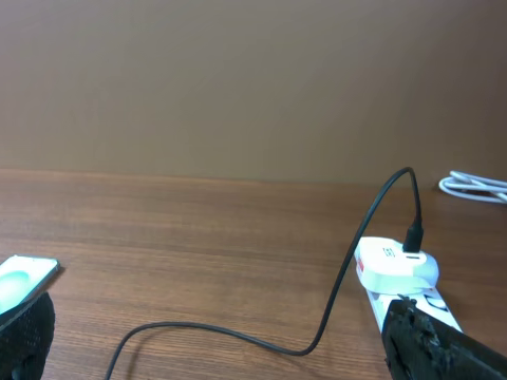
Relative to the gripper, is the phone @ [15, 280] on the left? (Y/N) Y.
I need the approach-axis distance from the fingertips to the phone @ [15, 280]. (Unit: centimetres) 22.5 cm.
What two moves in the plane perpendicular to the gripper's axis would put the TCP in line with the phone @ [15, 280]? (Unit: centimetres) 22.6 cm to the left / 17.6 cm down.
